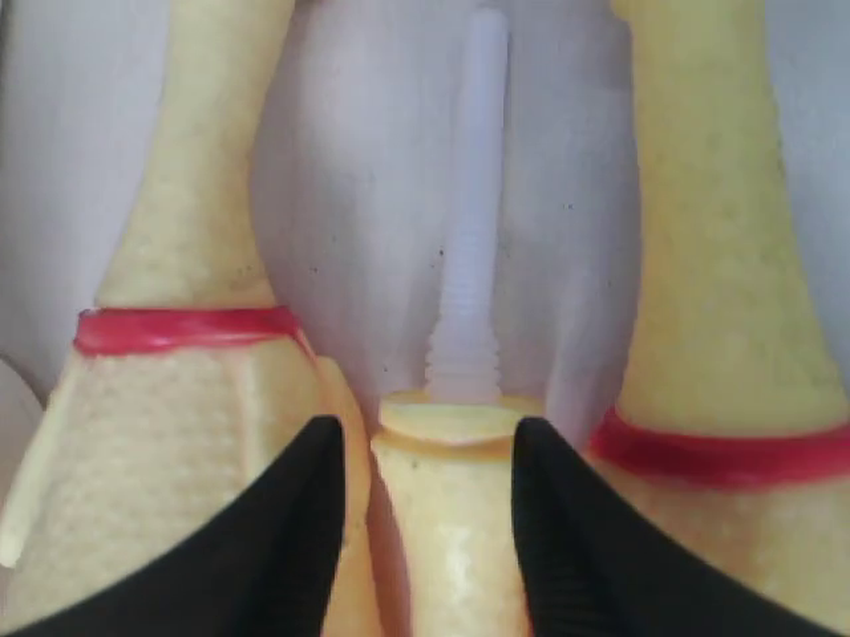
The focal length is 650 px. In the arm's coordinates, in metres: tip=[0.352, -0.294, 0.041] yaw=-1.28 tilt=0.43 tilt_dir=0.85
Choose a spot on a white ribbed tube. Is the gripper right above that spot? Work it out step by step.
White ribbed tube: pixel (461, 372)
Going straight down, the gripper lands at: (451, 441)
Error right in the picture: about -0.003 m
Error up in the picture: about 0.010 m
Picture right, in the arm's axes = (cos(yaw), sin(yaw)) = (cos(-1.28), sin(-1.28)) = (0.287, -0.958)
Picture up, in the arm's axes = (-sin(yaw), cos(yaw)) = (0.958, 0.287)
Move = error right * picture right + error up * picture up = -0.003 * (0.287, -0.958) + 0.010 * (0.958, 0.287) = (0.009, 0.006) m
Target = tip + move = (0.352, -0.294) + (0.009, 0.006) = (0.361, -0.288) m
Distance to move = sqrt(0.009^2 + 0.006^2) = 0.011 m
Lined up (within 0.02 m)? 0.011 < 0.02, so yes
